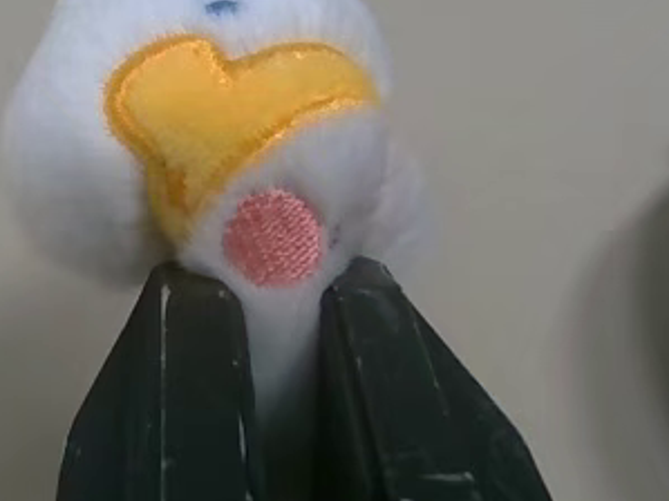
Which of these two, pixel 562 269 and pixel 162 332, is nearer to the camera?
pixel 162 332

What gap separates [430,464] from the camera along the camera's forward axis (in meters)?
0.067

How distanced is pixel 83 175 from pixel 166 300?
0.065ft

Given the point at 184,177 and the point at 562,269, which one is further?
the point at 562,269

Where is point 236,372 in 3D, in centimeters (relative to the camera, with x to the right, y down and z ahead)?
(-0.8, 1.0, 7.0)

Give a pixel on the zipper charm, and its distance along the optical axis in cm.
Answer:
(209, 139), 8.3 cm

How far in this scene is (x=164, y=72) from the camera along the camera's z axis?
0.086 meters

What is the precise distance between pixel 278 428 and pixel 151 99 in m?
0.034

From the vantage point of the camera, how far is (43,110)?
0.294 ft

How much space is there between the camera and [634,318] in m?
0.172

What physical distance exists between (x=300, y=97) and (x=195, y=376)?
3.0cm

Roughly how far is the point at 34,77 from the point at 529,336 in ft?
0.356

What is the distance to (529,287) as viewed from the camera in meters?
0.178

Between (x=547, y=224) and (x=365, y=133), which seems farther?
(x=547, y=224)

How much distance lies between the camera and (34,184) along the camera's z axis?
9.2 cm

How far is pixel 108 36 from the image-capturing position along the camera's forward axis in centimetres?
8.9

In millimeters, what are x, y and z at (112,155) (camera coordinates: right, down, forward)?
(-22, -9, 86)

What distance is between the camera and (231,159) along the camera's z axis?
8.1 centimetres
